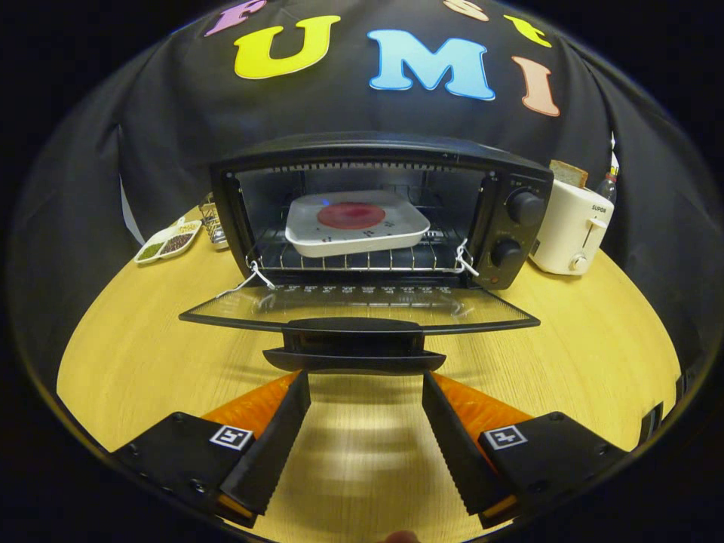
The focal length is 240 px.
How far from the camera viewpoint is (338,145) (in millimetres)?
143

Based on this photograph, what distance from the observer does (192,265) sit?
1.012ft

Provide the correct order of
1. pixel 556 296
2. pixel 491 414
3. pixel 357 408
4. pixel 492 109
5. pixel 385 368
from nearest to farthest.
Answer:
pixel 491 414, pixel 385 368, pixel 357 408, pixel 556 296, pixel 492 109

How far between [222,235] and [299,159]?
0.247m

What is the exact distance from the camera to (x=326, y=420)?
0.482 ft

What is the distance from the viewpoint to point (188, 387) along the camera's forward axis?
0.155m

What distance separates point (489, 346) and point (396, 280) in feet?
0.403

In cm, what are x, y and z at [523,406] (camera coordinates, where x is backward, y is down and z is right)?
(-13.8, 13.1, 13.5)

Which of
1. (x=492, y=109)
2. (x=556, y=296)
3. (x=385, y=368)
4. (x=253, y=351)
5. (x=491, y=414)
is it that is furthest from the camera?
(x=492, y=109)

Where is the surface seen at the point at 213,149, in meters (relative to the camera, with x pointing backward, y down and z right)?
(-0.548, -0.431, -0.462)

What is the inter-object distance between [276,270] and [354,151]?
15.6 centimetres

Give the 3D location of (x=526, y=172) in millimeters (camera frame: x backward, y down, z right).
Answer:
(-147, -94, 133)

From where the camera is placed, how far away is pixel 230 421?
7.3 cm

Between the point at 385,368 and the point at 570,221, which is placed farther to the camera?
the point at 570,221

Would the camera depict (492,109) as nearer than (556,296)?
No

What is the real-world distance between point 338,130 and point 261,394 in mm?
676

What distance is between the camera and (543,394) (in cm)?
14.2

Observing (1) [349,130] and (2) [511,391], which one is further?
(1) [349,130]

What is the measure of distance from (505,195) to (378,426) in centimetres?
22.9

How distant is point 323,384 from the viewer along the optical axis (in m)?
0.174

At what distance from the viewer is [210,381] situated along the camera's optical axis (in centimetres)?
16.5

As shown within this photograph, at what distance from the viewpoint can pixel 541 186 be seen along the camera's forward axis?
0.502ft

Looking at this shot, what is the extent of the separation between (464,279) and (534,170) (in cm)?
14.3
